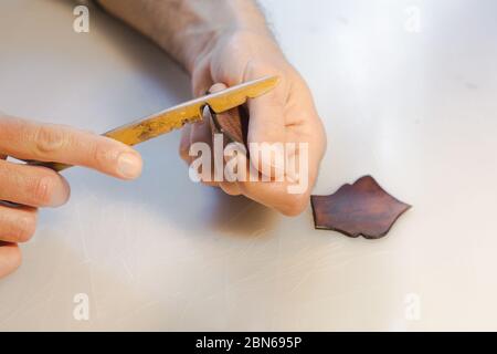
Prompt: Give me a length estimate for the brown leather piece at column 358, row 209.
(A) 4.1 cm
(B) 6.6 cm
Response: (B)

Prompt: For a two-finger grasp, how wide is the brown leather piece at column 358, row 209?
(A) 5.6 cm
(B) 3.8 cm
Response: (B)

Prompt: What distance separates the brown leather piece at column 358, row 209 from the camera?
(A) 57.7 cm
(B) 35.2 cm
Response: (A)

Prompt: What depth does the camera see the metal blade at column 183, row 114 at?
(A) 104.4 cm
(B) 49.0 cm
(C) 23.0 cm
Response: (B)

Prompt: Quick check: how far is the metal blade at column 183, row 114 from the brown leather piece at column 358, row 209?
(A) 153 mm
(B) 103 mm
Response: (A)

